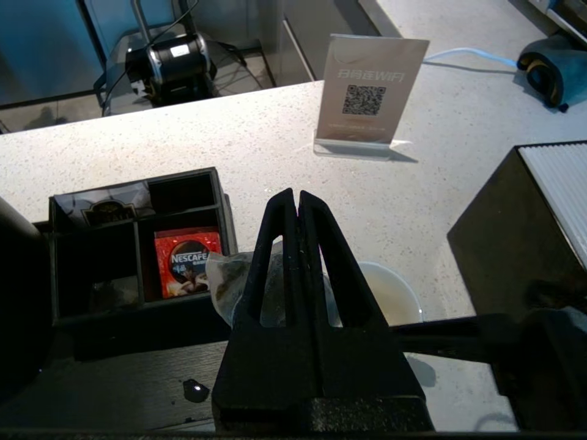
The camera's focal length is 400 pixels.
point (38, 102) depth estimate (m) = 1.654
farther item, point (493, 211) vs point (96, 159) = point (96, 159)
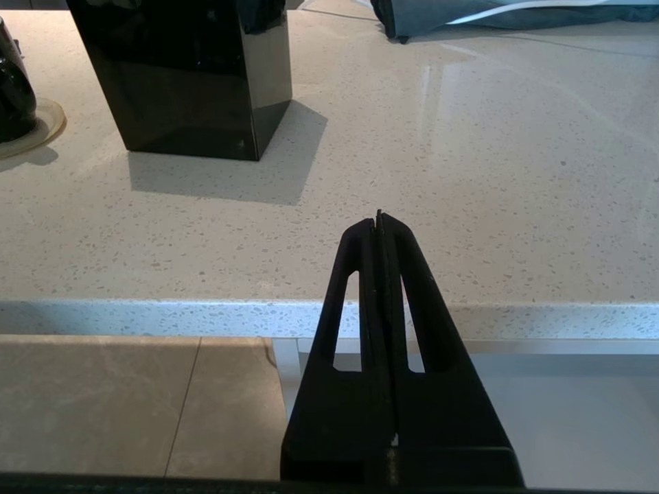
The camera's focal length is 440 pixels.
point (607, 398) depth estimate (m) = 1.085
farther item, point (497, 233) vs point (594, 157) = point (594, 157)
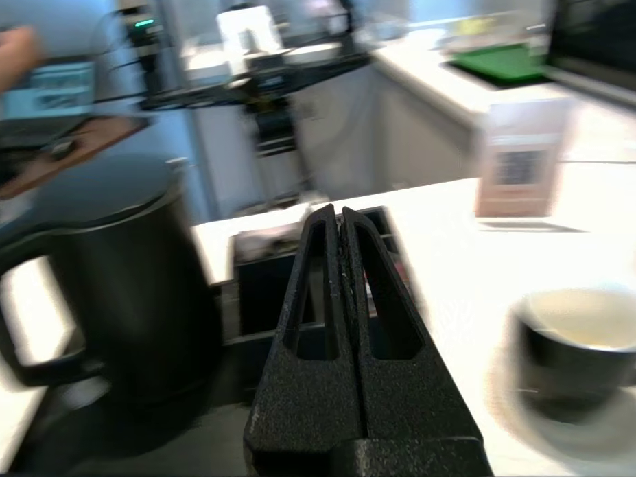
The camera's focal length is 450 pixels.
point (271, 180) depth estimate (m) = 1.674
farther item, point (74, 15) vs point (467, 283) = point (74, 15)
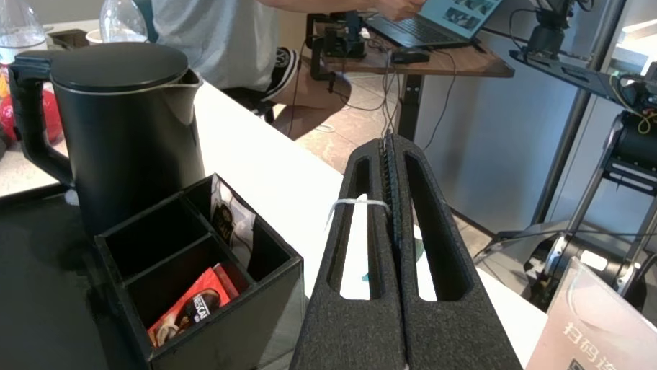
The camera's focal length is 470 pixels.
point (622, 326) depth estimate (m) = 0.239
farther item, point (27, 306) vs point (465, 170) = point (465, 170)
